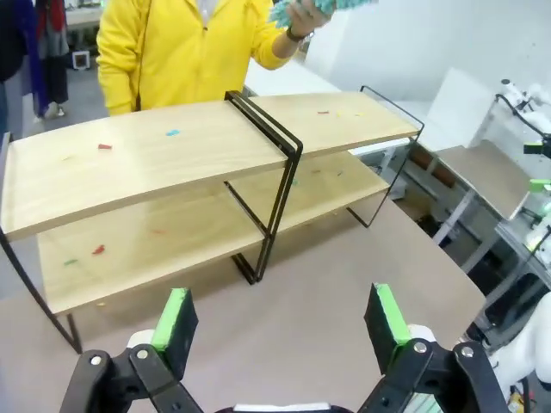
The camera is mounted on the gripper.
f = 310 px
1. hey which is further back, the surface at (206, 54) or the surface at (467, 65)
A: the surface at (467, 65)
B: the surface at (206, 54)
A
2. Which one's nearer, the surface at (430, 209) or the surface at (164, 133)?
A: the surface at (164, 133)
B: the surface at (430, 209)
A
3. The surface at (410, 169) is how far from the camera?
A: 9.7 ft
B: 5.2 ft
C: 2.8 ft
A
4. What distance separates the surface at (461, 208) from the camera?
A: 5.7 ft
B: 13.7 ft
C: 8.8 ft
A
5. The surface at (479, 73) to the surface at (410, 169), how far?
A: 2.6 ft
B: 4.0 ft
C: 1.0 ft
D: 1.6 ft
B
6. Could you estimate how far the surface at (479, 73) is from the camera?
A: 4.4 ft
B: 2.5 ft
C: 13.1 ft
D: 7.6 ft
D
